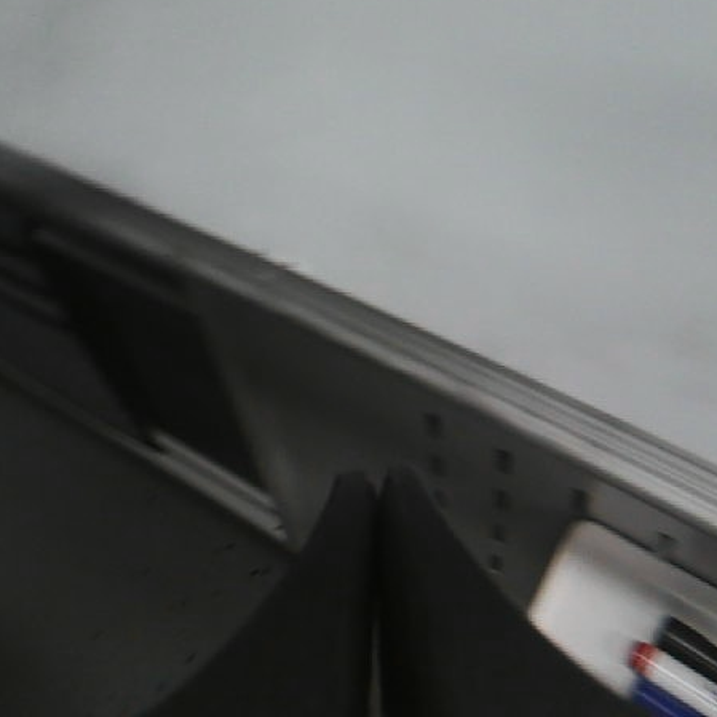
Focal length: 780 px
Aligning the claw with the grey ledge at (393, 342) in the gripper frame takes 1 centimeter to the right and 3 centimeters down.
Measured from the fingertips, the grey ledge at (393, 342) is 16 centimeters away.
